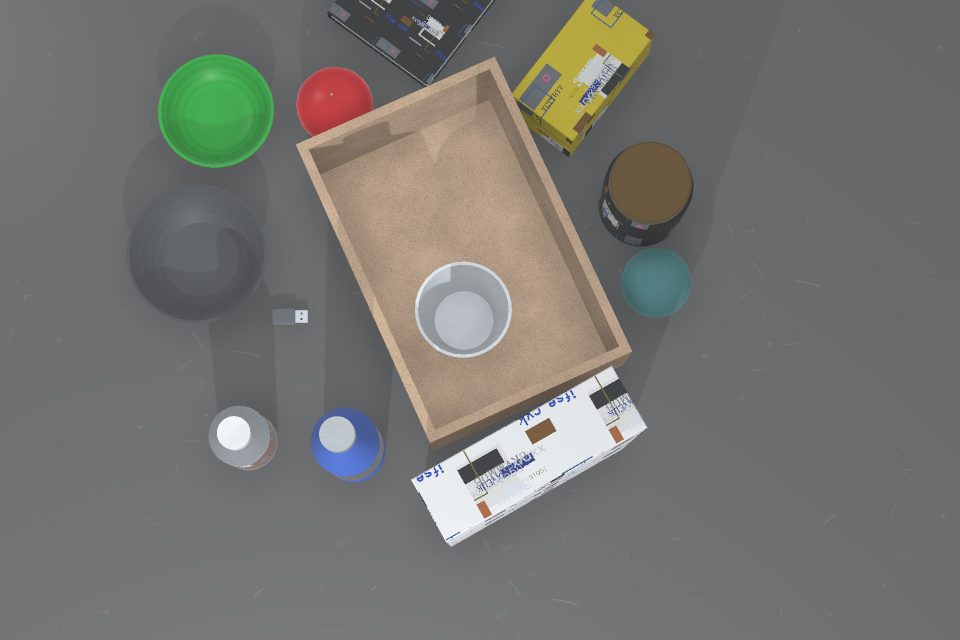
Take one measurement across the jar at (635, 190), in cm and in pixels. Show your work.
Real span ≈ 7.9 cm
Opposite edges: (604, 180), (686, 207)
Apparent span = sqrt((686 - 604)^2 + (207 - 180)^2) = 86 px
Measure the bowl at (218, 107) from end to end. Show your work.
Real span ≈ 11.2 cm
Opposite edges: (175, 151), (256, 70)
Apparent span = sqrt((256 - 175)^2 + (151 - 70)^2) = 115 px
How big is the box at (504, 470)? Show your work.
Real span ≈ 18.7 cm
Opposite edges: (430, 513), (630, 399)
Apparent span = sqrt((630 - 430)^2 + (513 - 399)^2) = 230 px
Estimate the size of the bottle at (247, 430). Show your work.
Real span ≈ 5.3 cm
Opposite edges: (226, 462), (259, 413)
Apparent span = sqrt((259 - 226)^2 + (462 - 413)^2) = 59 px
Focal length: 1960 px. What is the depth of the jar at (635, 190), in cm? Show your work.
Depth = focal length * real span / apparent span = 1960 * 7.9 / 86 = 180.0 cm
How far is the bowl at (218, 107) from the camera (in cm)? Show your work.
Depth = focal length * real span / apparent span = 1960 * 11.2 / 115 = 190.9 cm
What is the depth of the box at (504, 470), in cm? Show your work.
Depth = focal length * real span / apparent span = 1960 * 18.7 / 230 = 159.4 cm
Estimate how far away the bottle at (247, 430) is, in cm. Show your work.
Depth = focal length * real span / apparent span = 1960 * 5.3 / 59 = 176.1 cm
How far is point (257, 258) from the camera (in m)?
1.880
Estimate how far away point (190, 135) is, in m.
1.912
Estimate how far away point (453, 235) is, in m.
1.902
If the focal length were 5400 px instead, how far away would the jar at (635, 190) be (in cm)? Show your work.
Depth = focal length * real span / apparent span = 5400 * 7.9 / 86 = 496.0 cm
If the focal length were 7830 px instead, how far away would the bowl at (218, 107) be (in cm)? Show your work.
Depth = focal length * real span / apparent span = 7830 * 11.2 / 115 = 762.6 cm
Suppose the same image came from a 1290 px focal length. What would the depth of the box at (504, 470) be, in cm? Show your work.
Depth = focal length * real span / apparent span = 1290 * 18.7 / 230 = 104.9 cm
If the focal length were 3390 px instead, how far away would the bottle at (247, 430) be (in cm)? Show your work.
Depth = focal length * real span / apparent span = 3390 * 5.3 / 59 = 304.5 cm
